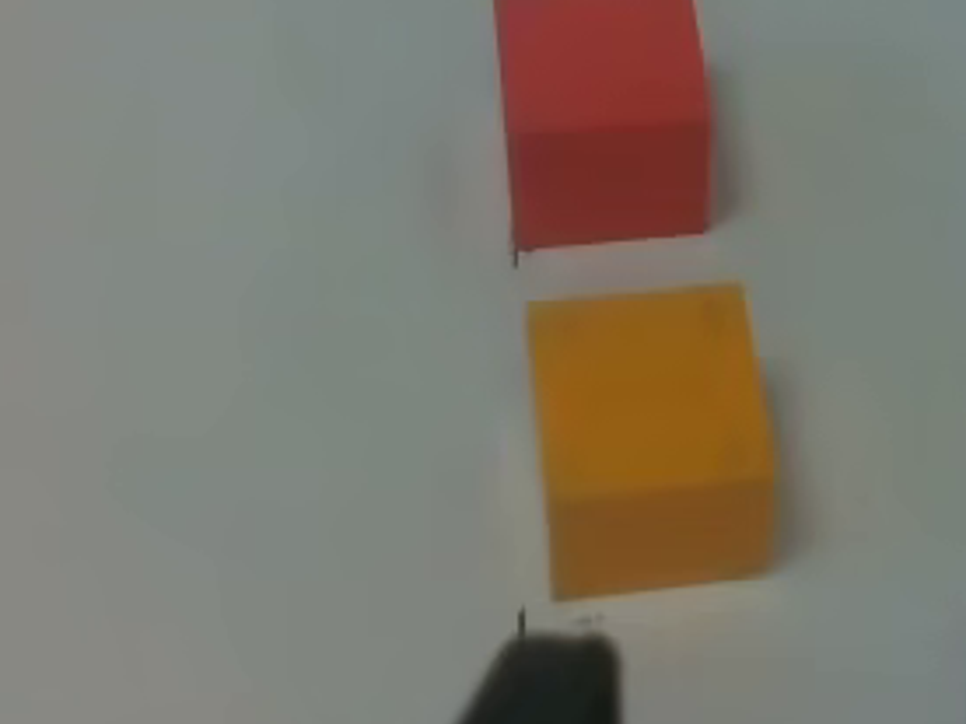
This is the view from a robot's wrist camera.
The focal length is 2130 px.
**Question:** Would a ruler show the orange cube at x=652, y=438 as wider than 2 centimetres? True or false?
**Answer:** true

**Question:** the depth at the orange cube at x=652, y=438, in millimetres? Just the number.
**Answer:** 360

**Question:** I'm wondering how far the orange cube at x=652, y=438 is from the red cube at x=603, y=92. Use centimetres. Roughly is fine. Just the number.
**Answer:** 8

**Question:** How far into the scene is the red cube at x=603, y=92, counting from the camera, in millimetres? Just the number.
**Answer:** 404

